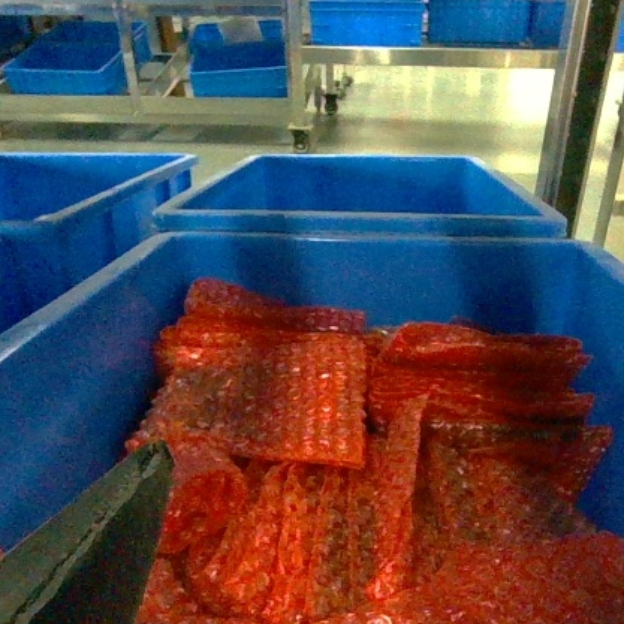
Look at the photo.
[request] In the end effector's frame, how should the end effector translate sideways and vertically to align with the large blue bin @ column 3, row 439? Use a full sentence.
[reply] To center the large blue bin @ column 3, row 439 on the tool axis, the gripper moves 16.7 cm left and 10.8 cm down.
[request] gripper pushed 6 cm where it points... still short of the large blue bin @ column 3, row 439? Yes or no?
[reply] Yes.
